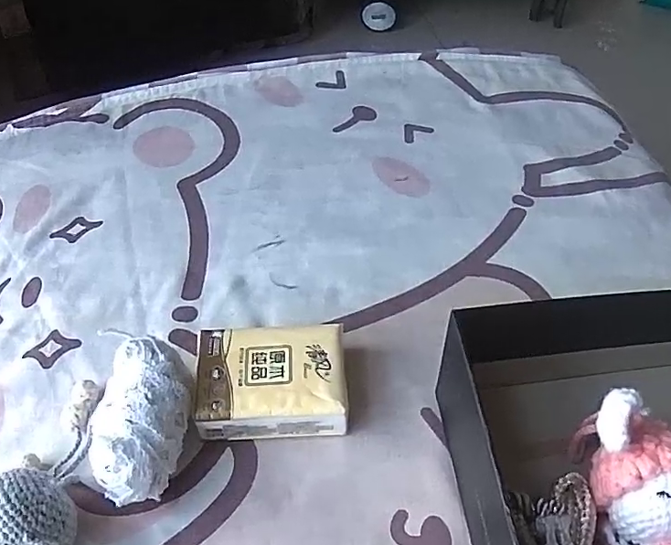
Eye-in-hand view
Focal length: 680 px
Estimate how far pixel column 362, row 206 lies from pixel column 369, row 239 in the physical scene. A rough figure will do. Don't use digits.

Three centimetres.

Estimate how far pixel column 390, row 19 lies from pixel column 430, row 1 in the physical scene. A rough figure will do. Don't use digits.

Thirteen centimetres.

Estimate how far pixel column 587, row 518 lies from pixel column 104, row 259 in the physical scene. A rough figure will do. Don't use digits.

Thirty-two centimetres.

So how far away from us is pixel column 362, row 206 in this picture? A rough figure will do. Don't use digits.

Forty-four centimetres.

